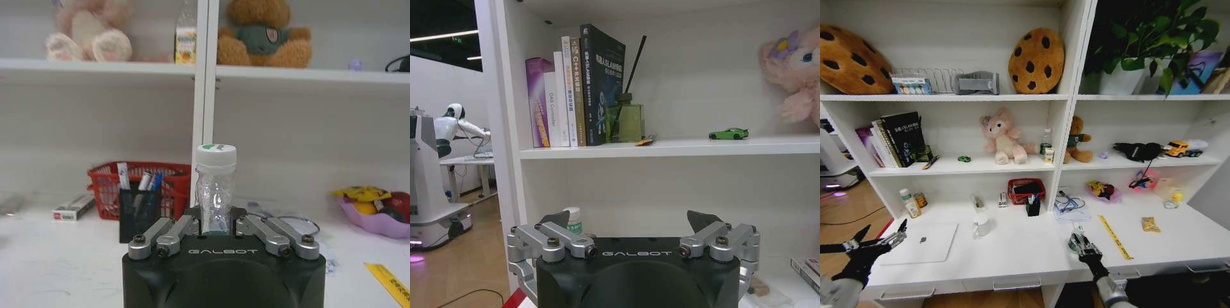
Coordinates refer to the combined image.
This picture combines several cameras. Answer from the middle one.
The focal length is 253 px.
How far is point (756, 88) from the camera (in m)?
0.65
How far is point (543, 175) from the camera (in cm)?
65.5
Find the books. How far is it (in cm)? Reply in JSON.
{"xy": [573, 89], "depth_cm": 55.7}
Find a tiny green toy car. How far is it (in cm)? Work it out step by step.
Position in the image: (729, 133)
Edge pixels: (709, 134), (748, 134)
Span in the image = 748 − 709 = 39 px
True span ≈ 8.1 cm
Depth = focal length × true span / span in the image = 253 × 8.1 / 39 = 52.5 cm
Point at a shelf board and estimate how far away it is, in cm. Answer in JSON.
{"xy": [679, 148], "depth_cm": 47.9}
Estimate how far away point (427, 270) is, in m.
2.07
